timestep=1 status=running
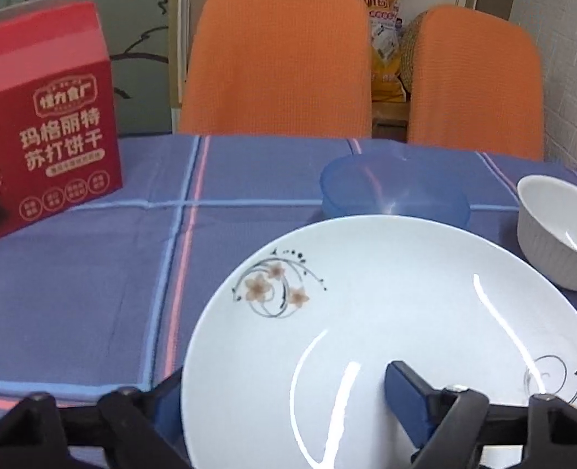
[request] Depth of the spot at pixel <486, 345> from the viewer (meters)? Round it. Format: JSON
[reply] {"estimate_m": 0.17}
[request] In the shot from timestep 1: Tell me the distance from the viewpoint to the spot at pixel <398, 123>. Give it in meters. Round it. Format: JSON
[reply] {"estimate_m": 1.07}
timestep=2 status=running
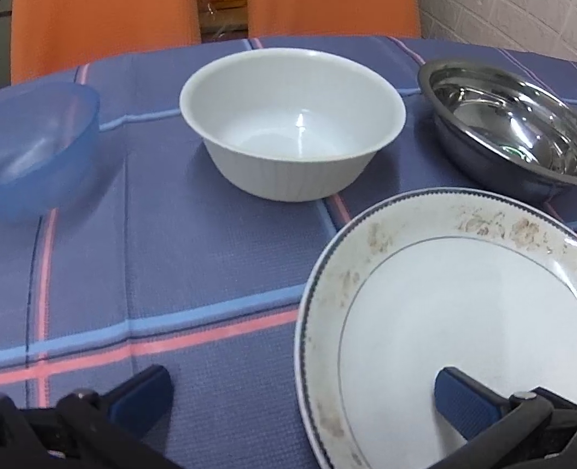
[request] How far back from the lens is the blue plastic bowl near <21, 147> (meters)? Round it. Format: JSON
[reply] {"estimate_m": 0.23}
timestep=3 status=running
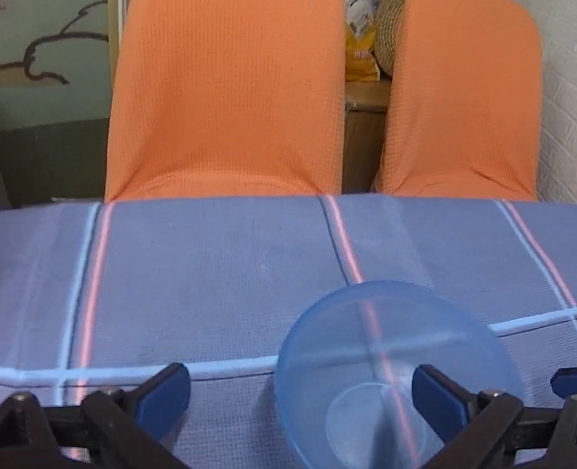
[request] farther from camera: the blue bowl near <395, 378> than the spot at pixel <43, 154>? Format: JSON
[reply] {"estimate": false}
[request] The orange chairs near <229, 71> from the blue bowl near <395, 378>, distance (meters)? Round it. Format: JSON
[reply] {"estimate_m": 0.54}
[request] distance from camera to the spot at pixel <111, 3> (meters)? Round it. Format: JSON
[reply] {"estimate_m": 0.87}
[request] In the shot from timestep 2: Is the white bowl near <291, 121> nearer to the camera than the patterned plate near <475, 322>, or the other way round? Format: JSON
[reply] {"estimate": "patterned plate"}
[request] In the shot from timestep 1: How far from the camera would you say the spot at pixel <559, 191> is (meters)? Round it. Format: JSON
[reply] {"estimate_m": 0.29}
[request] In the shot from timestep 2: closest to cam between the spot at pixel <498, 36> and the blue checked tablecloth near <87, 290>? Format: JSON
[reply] {"estimate": "blue checked tablecloth near <87, 290>"}
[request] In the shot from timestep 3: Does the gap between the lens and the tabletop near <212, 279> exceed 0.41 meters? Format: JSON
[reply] {"estimate": false}
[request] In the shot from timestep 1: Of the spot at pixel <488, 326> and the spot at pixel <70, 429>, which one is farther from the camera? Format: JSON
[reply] {"estimate": "spot at pixel <488, 326>"}
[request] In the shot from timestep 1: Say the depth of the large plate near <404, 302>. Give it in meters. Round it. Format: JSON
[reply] {"estimate_m": 0.18}
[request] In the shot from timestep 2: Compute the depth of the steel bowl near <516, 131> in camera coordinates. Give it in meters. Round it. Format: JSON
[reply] {"estimate_m": 0.26}
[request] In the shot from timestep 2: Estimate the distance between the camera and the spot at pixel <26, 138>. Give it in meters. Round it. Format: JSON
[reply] {"estimate_m": 0.23}
